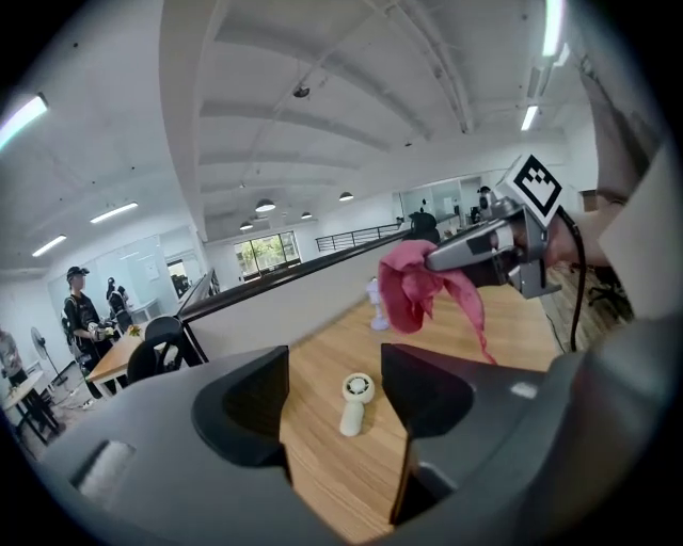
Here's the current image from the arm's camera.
**If you measured straight from the surface at (263, 206) to the fan at (352, 400) with a ruler, what would you get, in centimeters? Round it.**
Looks like 435 cm.

**Checking: how far is the fan at (352, 400) from my camera right now, in centimeters? Round it.**
I'd say 30 cm.

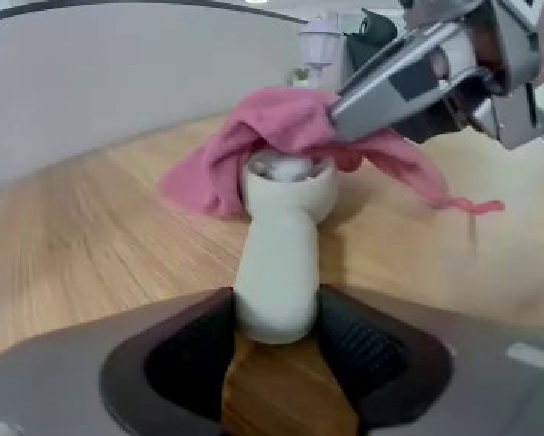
**If you measured straight from the surface at (167, 20) to the surface at (181, 193) with a ruler, what would you get, in centimeters? Round it.**
Looks like 38 cm.

**Checking: how far is the surface at (397, 242) from my camera right now, in centimeters? Round it.**
I'd say 15 cm.

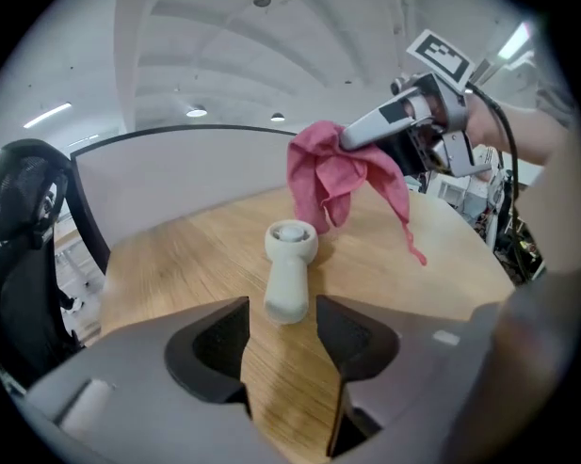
**If you measured straight from the surface at (281, 314) to the cloth at (340, 175) with a ruler, what would you get, in centimeters? Round it.**
Looks like 17 cm.

**Checking: how far is the cloth at (340, 175) from my camera right now, in centimeters? Round it.**
I'd say 17 cm.

